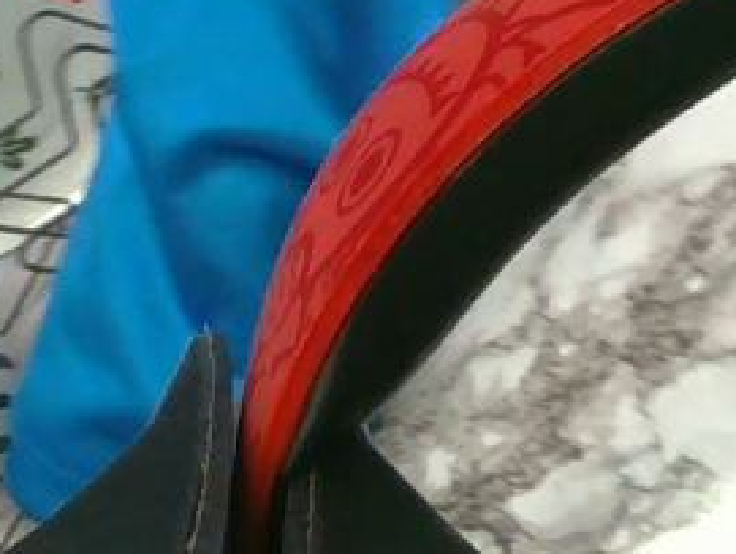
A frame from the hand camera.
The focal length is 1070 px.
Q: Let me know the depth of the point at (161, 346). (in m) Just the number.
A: 0.334
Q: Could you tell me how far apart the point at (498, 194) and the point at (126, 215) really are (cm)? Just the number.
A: 25.3
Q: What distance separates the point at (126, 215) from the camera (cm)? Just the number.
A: 33.4
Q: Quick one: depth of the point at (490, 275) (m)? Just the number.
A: 0.102
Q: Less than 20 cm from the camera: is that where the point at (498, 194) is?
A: yes
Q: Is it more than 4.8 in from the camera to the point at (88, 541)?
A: no
